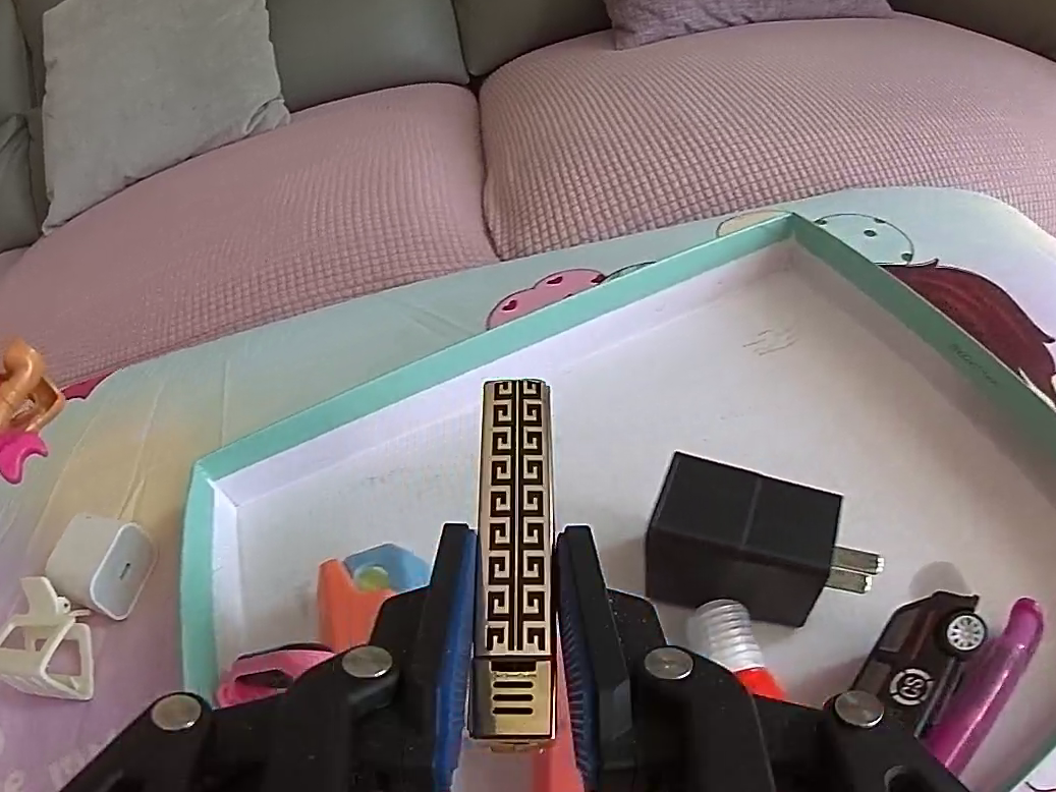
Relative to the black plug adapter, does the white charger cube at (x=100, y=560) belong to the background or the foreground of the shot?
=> The background.
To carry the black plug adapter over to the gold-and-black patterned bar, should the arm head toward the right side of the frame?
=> No.
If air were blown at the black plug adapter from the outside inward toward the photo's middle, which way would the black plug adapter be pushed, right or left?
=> Left.
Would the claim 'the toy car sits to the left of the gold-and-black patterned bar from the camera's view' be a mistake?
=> Yes.
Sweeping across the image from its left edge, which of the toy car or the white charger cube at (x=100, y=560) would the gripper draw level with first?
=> The white charger cube.
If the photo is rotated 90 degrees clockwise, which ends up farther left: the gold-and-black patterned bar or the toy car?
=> The toy car.
